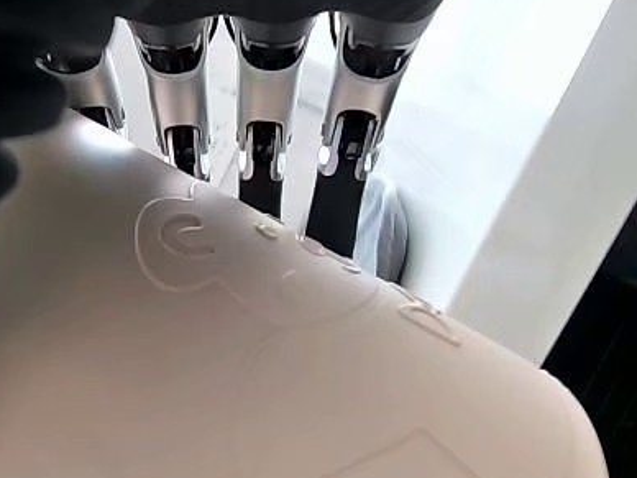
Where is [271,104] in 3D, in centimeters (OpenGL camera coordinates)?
(-1.3, 3.7, -14.2)

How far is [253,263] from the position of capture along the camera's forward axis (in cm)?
8.9

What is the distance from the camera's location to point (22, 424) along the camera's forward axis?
0.069 meters

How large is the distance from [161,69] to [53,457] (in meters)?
0.090

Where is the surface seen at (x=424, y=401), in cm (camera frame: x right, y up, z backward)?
(1.6, -2.6, -8.8)

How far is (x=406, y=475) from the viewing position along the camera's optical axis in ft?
0.267

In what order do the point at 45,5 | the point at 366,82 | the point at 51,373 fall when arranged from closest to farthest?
the point at 45,5
the point at 51,373
the point at 366,82

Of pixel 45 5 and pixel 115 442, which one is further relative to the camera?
pixel 115 442

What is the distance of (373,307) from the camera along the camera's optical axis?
0.307 feet

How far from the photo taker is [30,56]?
4.9cm

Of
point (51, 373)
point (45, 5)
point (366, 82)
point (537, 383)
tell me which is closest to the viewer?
point (45, 5)

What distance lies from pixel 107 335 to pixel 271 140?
0.091 m

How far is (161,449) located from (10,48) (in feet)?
0.185

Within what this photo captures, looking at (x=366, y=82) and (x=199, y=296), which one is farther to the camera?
(x=366, y=82)

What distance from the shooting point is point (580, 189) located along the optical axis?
18.5 cm

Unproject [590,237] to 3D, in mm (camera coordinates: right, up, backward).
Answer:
(85, 1, -186)

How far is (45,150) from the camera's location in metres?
0.084

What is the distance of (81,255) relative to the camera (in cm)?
7.8

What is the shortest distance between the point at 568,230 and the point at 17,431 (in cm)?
17.1

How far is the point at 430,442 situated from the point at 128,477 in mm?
46

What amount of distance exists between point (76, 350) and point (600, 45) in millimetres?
181

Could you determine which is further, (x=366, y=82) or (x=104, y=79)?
(x=366, y=82)

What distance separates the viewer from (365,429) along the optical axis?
8.2cm
